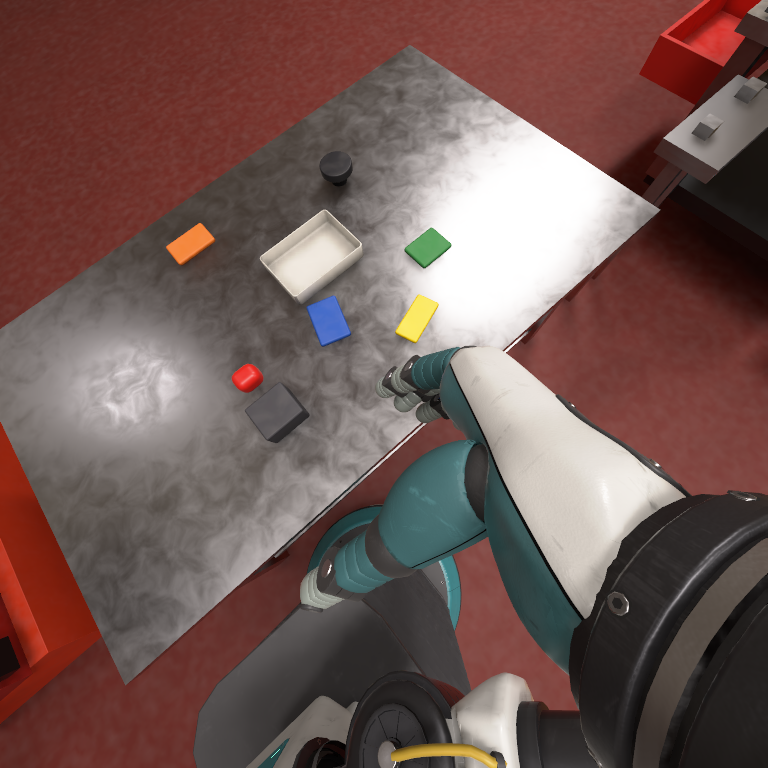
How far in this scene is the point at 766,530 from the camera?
53 millimetres

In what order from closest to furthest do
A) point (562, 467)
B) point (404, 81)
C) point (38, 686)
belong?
point (562, 467) < point (404, 81) < point (38, 686)

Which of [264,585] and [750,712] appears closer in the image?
[750,712]

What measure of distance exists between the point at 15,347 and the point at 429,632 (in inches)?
49.23

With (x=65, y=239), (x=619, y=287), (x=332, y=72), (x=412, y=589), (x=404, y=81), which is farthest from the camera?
(x=332, y=72)

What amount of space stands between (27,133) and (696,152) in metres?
3.773

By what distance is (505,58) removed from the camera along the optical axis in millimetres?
2197

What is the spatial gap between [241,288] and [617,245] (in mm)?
965

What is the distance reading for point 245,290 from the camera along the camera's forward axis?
906 millimetres

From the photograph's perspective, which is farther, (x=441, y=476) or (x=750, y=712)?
(x=441, y=476)

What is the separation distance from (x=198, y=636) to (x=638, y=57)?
388.1 centimetres

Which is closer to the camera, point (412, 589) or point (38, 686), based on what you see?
point (412, 589)

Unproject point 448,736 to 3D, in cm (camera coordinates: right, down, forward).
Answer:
(4.7, 25.5, 24.8)

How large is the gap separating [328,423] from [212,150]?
2.313 metres

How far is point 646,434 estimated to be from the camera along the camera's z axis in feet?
4.840

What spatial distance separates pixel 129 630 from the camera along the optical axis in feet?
2.281

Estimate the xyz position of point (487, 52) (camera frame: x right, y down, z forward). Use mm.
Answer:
(672, -2152, 2226)

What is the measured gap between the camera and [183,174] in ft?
7.020

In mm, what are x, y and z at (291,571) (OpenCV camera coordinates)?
(-388, 786, 1436)

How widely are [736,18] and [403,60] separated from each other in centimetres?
171.6

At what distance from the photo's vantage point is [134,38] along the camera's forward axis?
258.3 cm

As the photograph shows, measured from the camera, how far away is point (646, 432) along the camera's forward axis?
1.477 meters

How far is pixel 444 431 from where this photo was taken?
1550 mm
